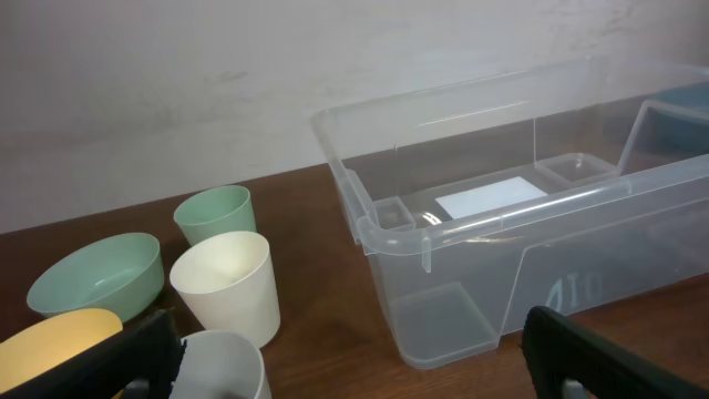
Relative to the gripper's fingertips, the more distant of the pale green bowl at (109, 277) and the yellow bowl at (62, 336) is the pale green bowl.
To place the pale green bowl at (109, 277) at the white label at (511, 192), the robot would have to move it horizontally to the right in the image.
The answer for where the white label at (511, 192) is vertically in the image relative to the yellow bowl at (62, 336) is up.
Relative to the yellow bowl at (62, 336), the white label at (511, 192) in camera depth is farther.
